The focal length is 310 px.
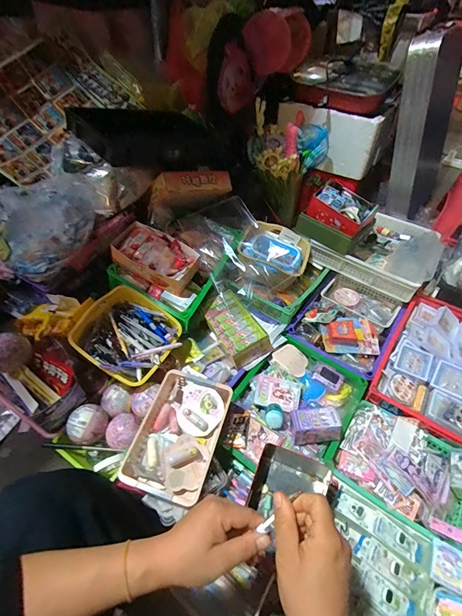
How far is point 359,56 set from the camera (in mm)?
1444

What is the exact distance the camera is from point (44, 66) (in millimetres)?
1027

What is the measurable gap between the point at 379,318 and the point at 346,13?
4.443 ft

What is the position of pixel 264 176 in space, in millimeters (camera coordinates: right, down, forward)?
(140, -542, 1298)

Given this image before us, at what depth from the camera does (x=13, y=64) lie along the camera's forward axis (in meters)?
1.02

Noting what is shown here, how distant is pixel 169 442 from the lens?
704 millimetres

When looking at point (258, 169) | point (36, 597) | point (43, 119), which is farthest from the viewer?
point (258, 169)

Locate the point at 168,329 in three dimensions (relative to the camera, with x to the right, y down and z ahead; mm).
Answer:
(-175, 59, 886)

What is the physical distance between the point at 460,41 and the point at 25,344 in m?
2.00

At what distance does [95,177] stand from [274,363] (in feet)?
2.42

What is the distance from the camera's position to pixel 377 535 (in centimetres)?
67.5

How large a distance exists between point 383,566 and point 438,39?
157.5cm

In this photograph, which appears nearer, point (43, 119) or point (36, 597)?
point (36, 597)

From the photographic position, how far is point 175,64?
1103 mm

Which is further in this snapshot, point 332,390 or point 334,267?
point 334,267

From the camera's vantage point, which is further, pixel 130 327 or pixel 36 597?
pixel 130 327

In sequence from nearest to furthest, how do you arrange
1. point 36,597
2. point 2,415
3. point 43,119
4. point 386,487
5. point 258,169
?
point 36,597, point 386,487, point 2,415, point 43,119, point 258,169

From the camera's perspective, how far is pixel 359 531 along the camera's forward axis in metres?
0.69

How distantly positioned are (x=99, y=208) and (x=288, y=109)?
98.1 centimetres

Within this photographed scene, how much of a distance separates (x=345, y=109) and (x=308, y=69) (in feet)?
1.94

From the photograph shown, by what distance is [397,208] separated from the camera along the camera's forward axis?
1.44 meters

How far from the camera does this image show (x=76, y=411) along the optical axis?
0.78 metres

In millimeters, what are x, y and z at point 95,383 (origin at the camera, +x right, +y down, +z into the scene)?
(-364, 201, 844)
